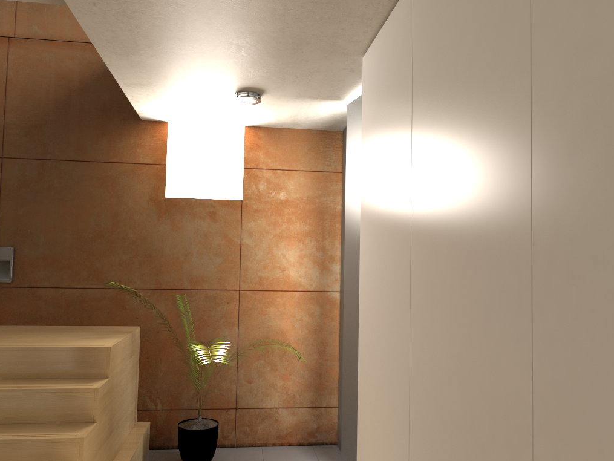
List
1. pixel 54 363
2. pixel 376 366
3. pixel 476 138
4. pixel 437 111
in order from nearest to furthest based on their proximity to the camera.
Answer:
pixel 476 138 → pixel 437 111 → pixel 376 366 → pixel 54 363

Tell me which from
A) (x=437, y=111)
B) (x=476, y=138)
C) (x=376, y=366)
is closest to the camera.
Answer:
(x=476, y=138)

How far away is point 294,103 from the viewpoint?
12.1ft

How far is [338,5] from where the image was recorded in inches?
89.3

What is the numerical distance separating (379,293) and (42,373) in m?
2.04

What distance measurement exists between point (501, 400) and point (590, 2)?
869mm

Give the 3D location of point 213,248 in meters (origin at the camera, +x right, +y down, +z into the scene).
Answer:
(-0.74, 0.14, 4.22)

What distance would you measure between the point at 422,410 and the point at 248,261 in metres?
2.63

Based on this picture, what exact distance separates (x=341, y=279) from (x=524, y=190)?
3.13 meters

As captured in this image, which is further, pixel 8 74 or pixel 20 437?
pixel 8 74

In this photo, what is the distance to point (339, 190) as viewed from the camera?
14.4 feet

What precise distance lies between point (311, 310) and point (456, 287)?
111 inches

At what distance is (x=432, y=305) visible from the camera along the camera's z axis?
1724 millimetres

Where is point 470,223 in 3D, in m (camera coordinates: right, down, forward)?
(0.45, -0.02, 1.46)

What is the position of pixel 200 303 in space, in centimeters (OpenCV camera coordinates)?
(-83, 57, 418)

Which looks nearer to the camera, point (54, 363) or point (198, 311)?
point (54, 363)

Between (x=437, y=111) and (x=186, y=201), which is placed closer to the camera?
(x=437, y=111)

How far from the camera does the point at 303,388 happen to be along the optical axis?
4250 millimetres

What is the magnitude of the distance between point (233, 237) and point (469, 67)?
9.77 feet

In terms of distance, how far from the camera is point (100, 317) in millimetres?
4077

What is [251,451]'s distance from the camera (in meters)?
4.07

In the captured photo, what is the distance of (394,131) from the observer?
2192mm

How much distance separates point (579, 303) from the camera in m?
0.99
